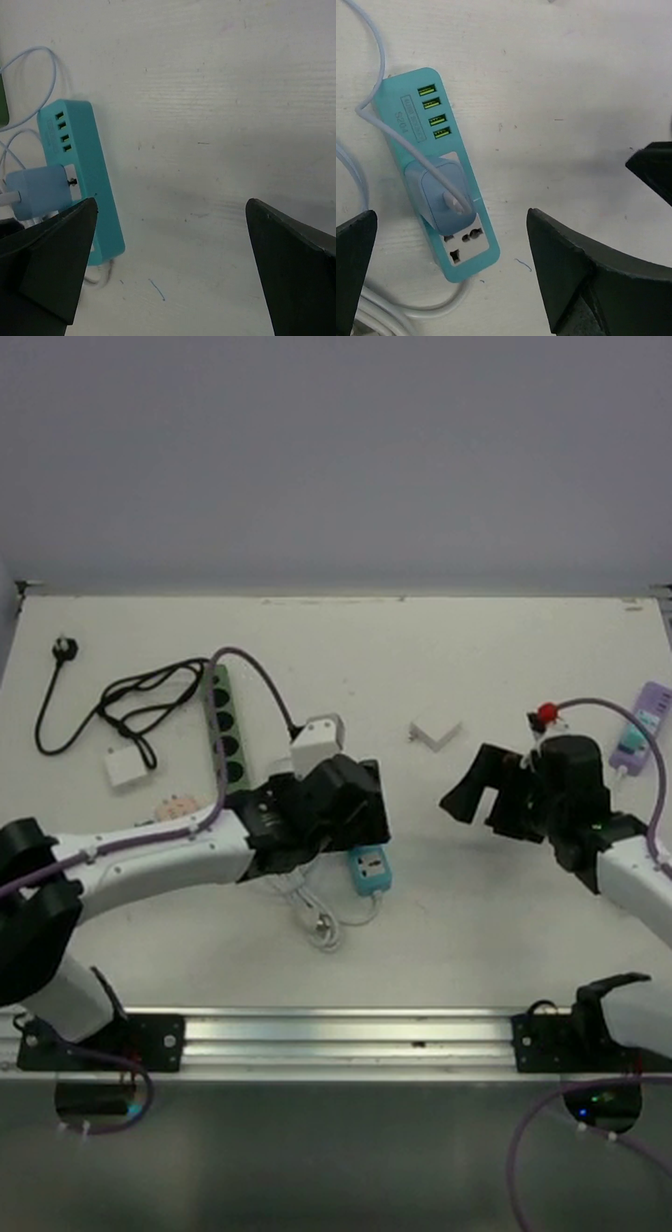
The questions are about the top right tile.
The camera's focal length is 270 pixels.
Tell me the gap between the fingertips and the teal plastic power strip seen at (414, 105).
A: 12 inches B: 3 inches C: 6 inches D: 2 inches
B: 3 inches
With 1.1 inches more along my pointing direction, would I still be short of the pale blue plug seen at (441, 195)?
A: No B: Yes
A: No
